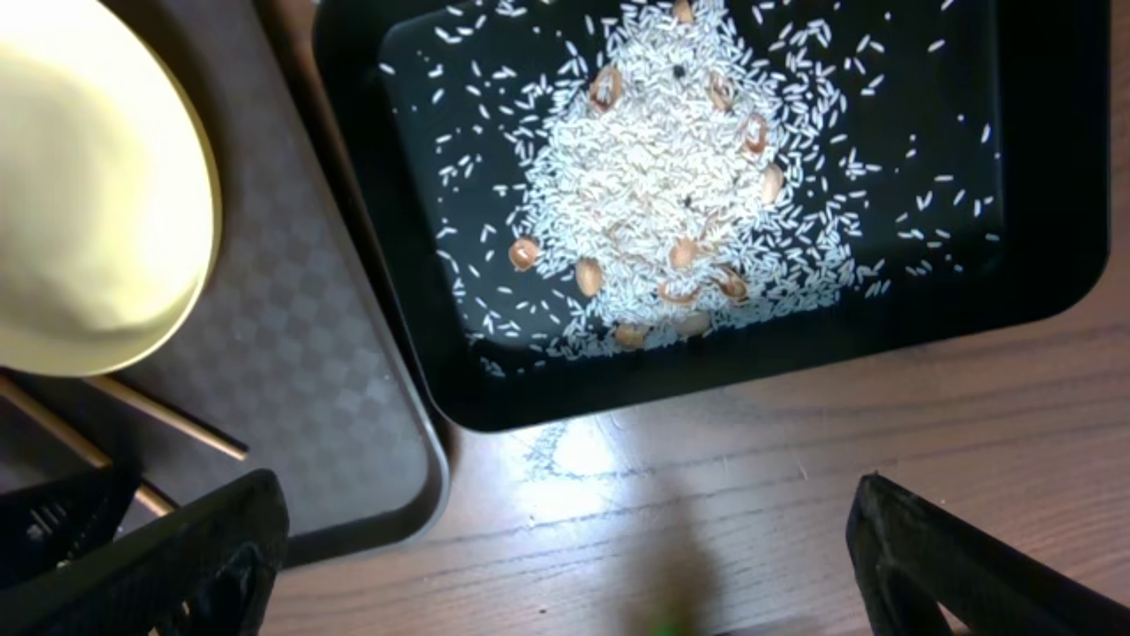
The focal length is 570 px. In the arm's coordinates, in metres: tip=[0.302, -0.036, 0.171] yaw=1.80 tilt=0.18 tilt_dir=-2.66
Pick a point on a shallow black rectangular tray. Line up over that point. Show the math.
Shallow black rectangular tray: at (1037, 87)
Where the gripper would land: (579, 293)
Offset right in the picture ≈ 0.177 m
Offset up in the picture ≈ 0.088 m
Picture right, in the arm's axes = (cos(yaw), sin(yaw)) = (cos(1.80), sin(1.80)) = (-0.227, 0.974)
Picture up, in the arm's axes = (-sin(yaw), cos(yaw)) = (-0.974, -0.227)
Move = offset right × picture right + offset up × picture up = 0.177 × (-0.227, 0.974) + 0.088 × (-0.974, -0.227) = (-0.126, 0.152) m
Goal = tip + move = (0.302, -0.036) + (-0.126, 0.152) = (0.176, 0.116) m
Length of the move = √((-0.126)² + 0.152²) = 0.197 m
Lined up before the move (within 0.02 m)? 0.197 ≥ 0.02, so no
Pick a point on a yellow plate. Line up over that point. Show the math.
Yellow plate: at (108, 165)
Where the gripper would land: (579, 293)
Offset right in the picture ≈ -0.221 m
Offset up in the picture ≈ 0.059 m
Picture right, in the arm's axes = (cos(yaw), sin(yaw)) = (cos(1.80), sin(1.80)) = (-0.227, 0.974)
Picture up, in the arm's axes = (-sin(yaw), cos(yaw)) = (-0.974, -0.227)
Move = offset right × picture right + offset up × picture up = -0.221 × (-0.227, 0.974) + 0.059 × (-0.974, -0.227) = (-0.007, -0.229) m
Goal = tip + move = (0.302, -0.036) + (-0.007, -0.229) = (0.295, -0.265) m
Length of the move = √((-0.007)² + (-0.229)²) = 0.229 m
Lined up before the move (within 0.02 m)? 0.229 ≥ 0.02, so no
